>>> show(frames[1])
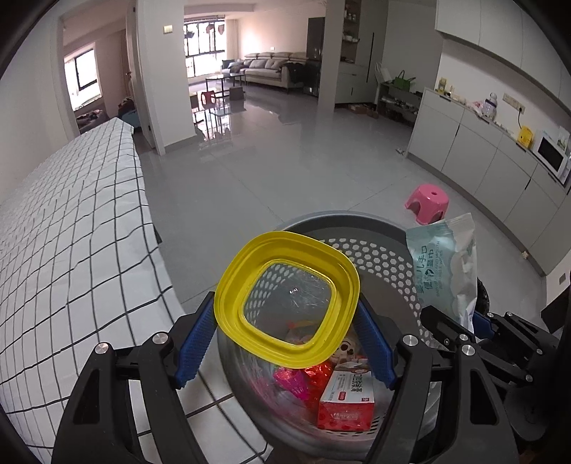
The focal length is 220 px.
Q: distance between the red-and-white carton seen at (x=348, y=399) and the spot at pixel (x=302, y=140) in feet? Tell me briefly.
Around 7.2 feet, point to point.
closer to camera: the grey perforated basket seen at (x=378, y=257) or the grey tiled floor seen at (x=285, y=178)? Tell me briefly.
Pretty sure it's the grey perforated basket.
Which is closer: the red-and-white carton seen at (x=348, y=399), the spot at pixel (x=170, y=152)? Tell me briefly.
Should be the red-and-white carton seen at (x=348, y=399).
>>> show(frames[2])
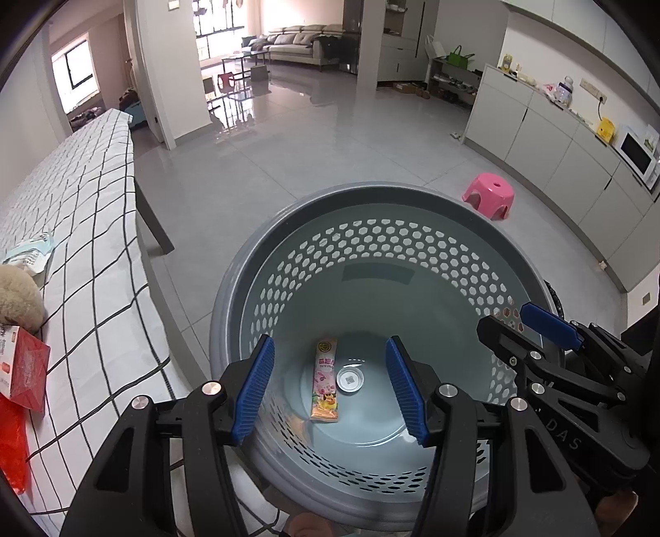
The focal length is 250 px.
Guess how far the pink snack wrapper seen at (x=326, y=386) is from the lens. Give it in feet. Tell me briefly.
Maybe 1.1 feet.
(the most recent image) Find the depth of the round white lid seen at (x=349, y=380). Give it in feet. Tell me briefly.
About 1.2 feet from the camera.
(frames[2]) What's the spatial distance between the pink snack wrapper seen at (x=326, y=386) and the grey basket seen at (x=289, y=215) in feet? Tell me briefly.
My estimate is 0.8 feet.
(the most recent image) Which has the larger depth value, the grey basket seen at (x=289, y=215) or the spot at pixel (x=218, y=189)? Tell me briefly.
The spot at pixel (x=218, y=189).
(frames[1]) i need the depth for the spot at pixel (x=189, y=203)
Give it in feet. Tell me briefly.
Looks like 4.4 feet.
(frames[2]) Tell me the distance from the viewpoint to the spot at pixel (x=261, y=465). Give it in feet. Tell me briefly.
The depth is 0.3 feet.
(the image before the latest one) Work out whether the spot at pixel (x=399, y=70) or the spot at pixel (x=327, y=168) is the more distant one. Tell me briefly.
The spot at pixel (x=399, y=70), I'd say.
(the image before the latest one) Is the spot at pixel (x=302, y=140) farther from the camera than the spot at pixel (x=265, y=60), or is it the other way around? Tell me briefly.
That would be the spot at pixel (x=265, y=60).
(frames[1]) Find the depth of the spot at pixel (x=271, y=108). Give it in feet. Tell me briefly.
It's roughly 9.3 feet from the lens.
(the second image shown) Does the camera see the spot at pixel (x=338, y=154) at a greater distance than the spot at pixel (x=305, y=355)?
yes
